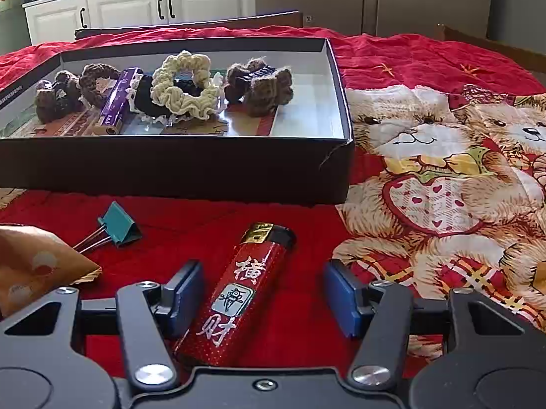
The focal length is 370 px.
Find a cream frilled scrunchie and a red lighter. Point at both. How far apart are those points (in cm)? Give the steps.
Cream frilled scrunchie: at (166, 94), depth ≈ 26.3 cm
Red lighter: at (218, 329), depth ≈ 13.4 cm
Difference across the image ≈ 13.2 cm
Depth difference = 26.3 − 13.4 = 12.9 cm
Total distance = √(difference across the image² + depth difference²) = √(13.2² + 12.9²) = 18.5 cm
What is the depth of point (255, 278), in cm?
15.5
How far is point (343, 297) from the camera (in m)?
0.103
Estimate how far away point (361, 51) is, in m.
0.446
